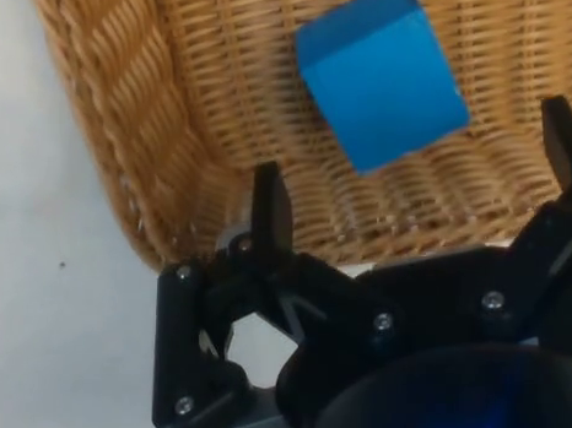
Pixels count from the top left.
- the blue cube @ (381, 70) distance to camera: 10.7 in
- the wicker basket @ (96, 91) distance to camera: 10.9 in
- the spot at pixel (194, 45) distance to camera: 12.7 in
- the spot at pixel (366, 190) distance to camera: 13.1 in
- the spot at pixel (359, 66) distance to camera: 10.6 in
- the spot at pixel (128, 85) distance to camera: 11.6 in
